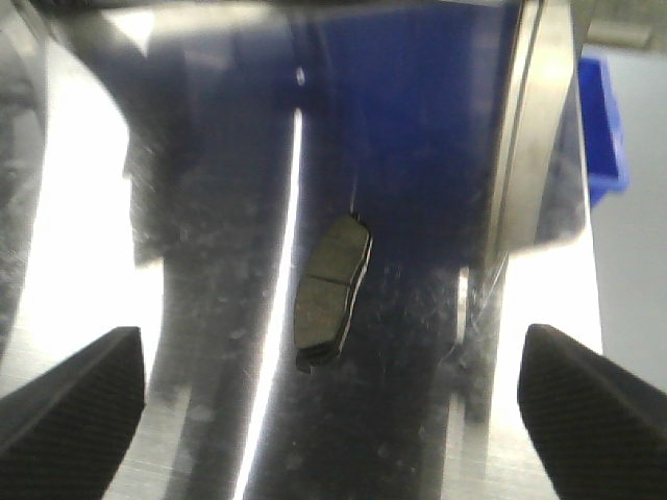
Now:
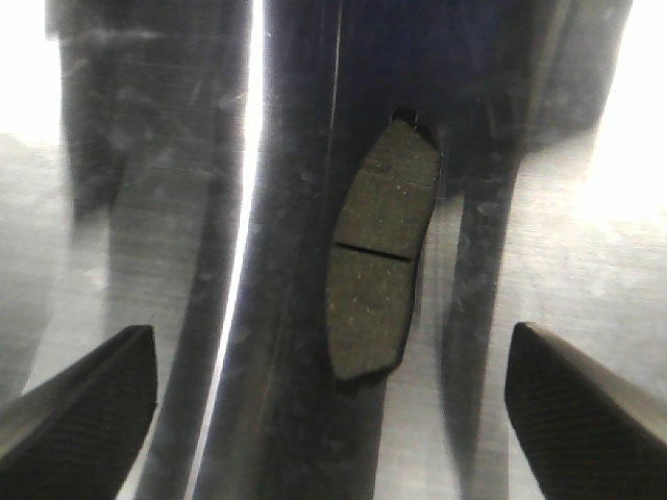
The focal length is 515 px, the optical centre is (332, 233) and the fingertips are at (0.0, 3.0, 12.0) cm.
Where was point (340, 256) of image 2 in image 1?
[306, 280]
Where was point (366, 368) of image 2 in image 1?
[315, 342]
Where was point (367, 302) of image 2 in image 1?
[319, 305]
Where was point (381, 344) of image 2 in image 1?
[326, 328]
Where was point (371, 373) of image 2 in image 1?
[318, 345]
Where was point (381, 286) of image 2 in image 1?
[329, 297]
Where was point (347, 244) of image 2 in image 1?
[311, 274]
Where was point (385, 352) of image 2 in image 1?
[327, 333]
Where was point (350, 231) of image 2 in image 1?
[313, 268]
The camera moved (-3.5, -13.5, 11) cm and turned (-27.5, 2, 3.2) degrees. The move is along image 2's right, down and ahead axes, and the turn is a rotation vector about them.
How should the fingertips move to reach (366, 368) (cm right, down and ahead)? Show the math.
Match in image 1: (315, 342)
Lens distortion: small
With the camera's turn undone = (315, 342) rotated by (27.5, -2, -3.2) degrees = (295, 91)
Disparity in y = 91 − 368 = -277 px
Pixels from centre = 91 − 233 = -142 px
Depth = (focal length × move down − pixels from centre × move ahead) / disparity = (515 × (-13.5) − (-142) × 11) / (-277) = (-6952.5 − (-1562)) / (-277) = -5390.5 / (-277) = 19.5 cm
Right of the camera = (x − centre x) × depth / focal length = (366 − 332) × 19.5 / 515 = 1.3 cm
Down from the camera = (y − centre y) × depth / focal length = (368 − 233) × 19.5 / 515 = 5.1 cm
Offset = (right, down, depth) − fingertips = (1.3, 5.1, 19.5) − (0.0, 3.0, 12.0) = (1.3, 2.1, 7.5) cm
Between the fingers? no
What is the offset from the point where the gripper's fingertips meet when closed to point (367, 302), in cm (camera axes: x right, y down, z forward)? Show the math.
Match in image 1: (319, 305)
Lens distortion: small
With the camera's turn undone = (319, 305) rotated by (27.5, -2, -3.2) degrees = (296, 51)
Disparity in y = 51 − 302 = -251 px
Pixels from centre = 51 − 233 = -182 px
Depth = (focal length × move down − pixels from centre × move ahead) / disparity = (515 × (-13.5) − (-182) × 11) / (-251) = (-6952.5 − (-2002)) / (-251) = -4950.5 / (-251) = 19.7 cm
Right of the camera = (x − centre x) × depth / focal length = (367 − 332) × 19.7 / 515 = 1.3 cm
Down from the camera = (y − centre y) × depth / focal length = (302 − 233) × 19.7 / 515 = 2.6 cm
Offset = (right, down, depth) − fingertips = (1.3, 2.6, 19.7) − (0.0, 3.0, 12.0) = (1.3, -0.4, 7.7) cm
Between the fingers? no
